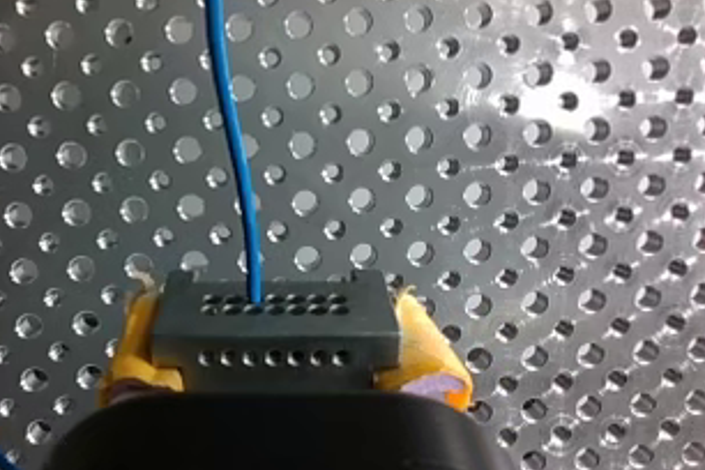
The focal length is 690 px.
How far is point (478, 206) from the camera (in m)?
0.244
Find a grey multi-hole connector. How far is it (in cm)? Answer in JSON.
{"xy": [305, 342], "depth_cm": 11.3}
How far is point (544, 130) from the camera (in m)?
0.241
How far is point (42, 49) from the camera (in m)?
0.234
